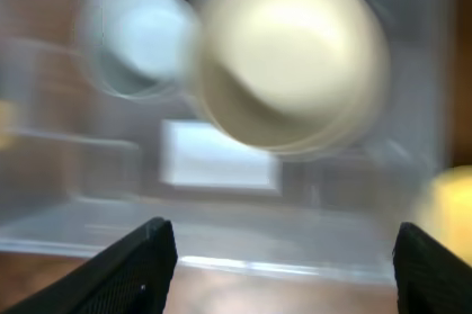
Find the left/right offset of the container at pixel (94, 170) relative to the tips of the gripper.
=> 219mm to the left
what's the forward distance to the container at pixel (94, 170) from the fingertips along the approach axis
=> 288mm
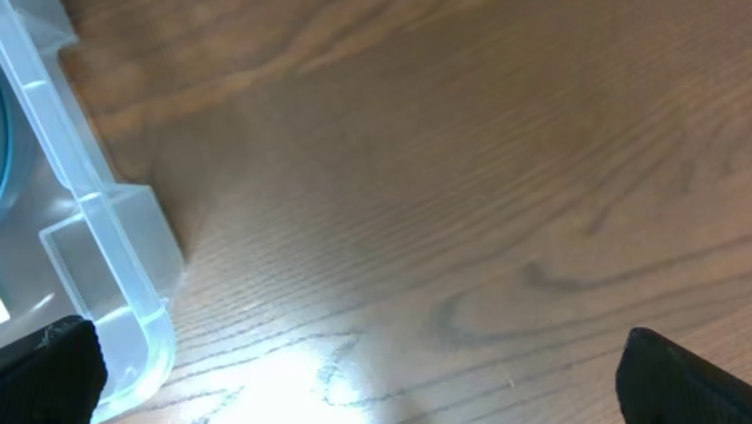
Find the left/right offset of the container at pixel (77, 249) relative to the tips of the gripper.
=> 177mm to the left
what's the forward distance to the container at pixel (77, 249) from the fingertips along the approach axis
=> 218mm
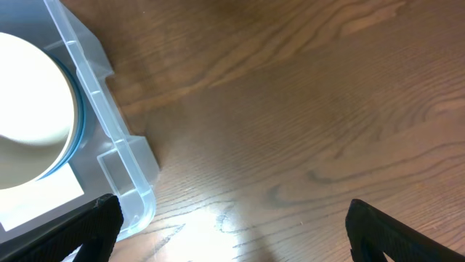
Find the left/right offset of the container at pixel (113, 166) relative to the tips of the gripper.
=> 173mm to the left
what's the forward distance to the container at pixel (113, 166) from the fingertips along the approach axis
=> 220mm
